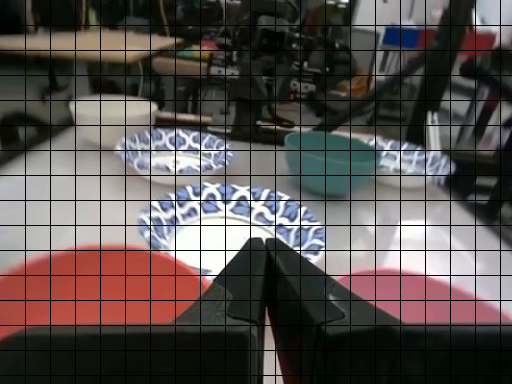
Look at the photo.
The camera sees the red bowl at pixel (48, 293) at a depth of 21.4 cm.
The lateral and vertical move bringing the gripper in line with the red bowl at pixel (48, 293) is 12.5 cm to the left and 7.6 cm down.
